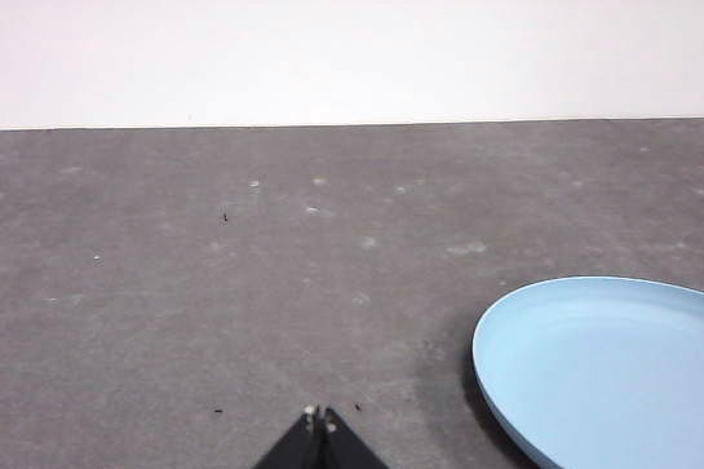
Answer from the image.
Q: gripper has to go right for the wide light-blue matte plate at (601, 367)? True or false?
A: True.
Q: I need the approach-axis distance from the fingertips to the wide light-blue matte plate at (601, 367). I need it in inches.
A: 7.3 inches.
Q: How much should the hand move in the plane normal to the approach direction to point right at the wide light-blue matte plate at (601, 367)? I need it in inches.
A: 6.2 inches to the right, then 3.0 inches down.
